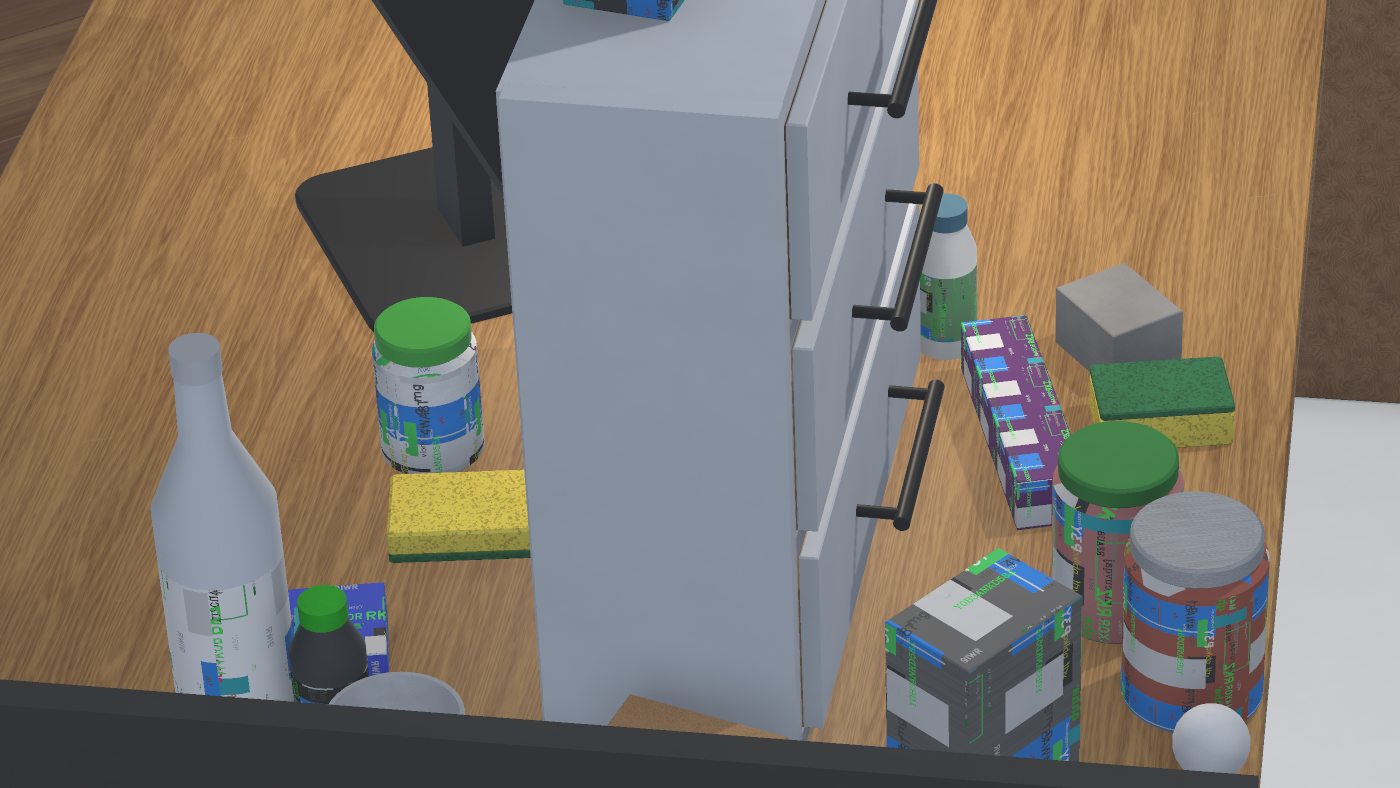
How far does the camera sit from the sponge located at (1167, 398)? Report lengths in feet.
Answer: 9.7 ft
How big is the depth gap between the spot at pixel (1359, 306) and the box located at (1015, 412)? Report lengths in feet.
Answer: 3.9 ft
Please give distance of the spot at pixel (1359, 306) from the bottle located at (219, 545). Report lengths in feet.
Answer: 5.8 ft
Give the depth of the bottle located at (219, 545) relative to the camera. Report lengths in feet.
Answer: 8.6 ft
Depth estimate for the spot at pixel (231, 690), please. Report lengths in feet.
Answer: 8.8 ft
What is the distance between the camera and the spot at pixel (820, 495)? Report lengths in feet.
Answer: 8.6 ft
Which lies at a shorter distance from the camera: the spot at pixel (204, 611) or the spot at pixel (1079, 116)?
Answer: the spot at pixel (204, 611)
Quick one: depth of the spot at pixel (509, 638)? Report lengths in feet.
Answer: 9.3 ft
